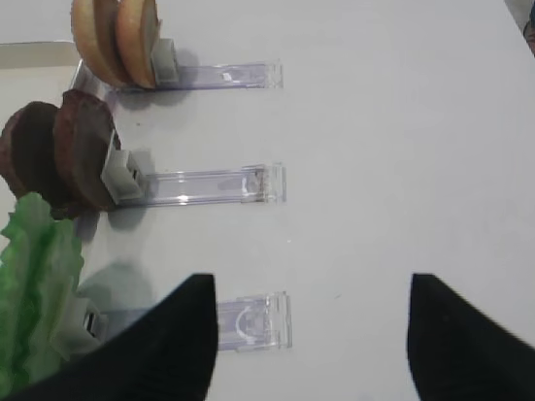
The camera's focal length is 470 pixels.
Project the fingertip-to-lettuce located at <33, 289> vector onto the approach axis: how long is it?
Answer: 0.099m.
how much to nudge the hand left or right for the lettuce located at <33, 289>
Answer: Left by 0.136m.
